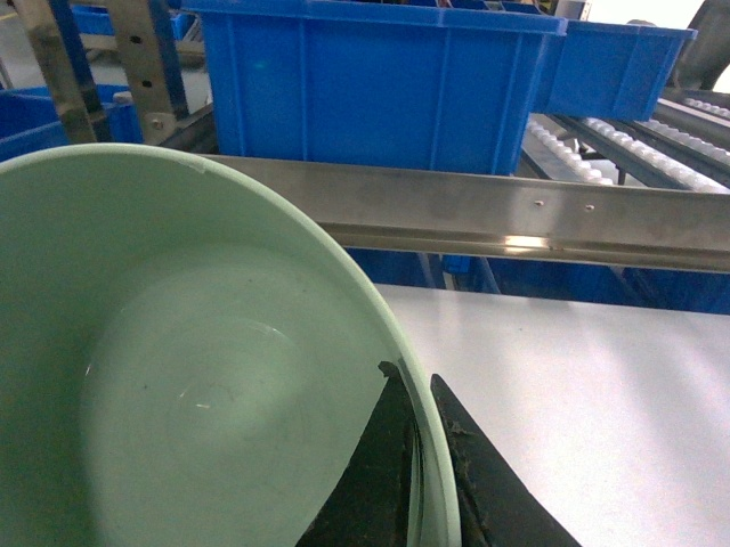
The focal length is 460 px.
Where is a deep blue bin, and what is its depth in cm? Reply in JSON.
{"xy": [607, 71], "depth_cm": 88.3}
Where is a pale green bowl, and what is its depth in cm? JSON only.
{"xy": [194, 341], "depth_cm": 11.3}
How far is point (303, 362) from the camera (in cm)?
10.9
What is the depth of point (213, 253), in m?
0.105
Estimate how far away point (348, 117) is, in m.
0.453
